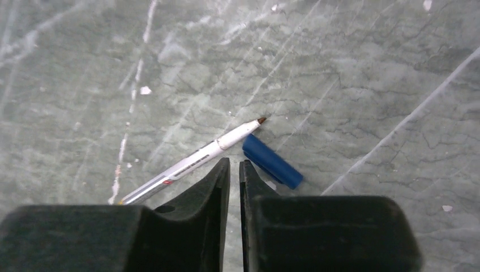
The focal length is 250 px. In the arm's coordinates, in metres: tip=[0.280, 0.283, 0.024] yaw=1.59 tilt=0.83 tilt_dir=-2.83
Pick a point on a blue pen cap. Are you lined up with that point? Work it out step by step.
Blue pen cap: pixel (262, 156)
Spot straight below the gripper: (242, 161)
Gap right in the picture ≈ 0.015 m
Gap up in the picture ≈ 0.006 m
Picture right, in the arm's axes = (cos(yaw), sin(yaw)) = (cos(1.59), sin(1.59)) = (-0.019, 1.000)
Picture up, in the arm's axes = (-sin(yaw), cos(yaw)) = (-1.000, -0.019)
Move = gap right × picture right + gap up × picture up = 0.015 × (-0.019, 1.000) + 0.006 × (-1.000, -0.019) = (-0.006, 0.015) m
New position = tip + move = (0.280, 0.283) + (-0.006, 0.015) = (0.274, 0.298) m
Distance to move = √((-0.006)² + 0.015²) = 0.016 m
Lined up (within 0.02 m)? 0.016 < 0.02, so yes
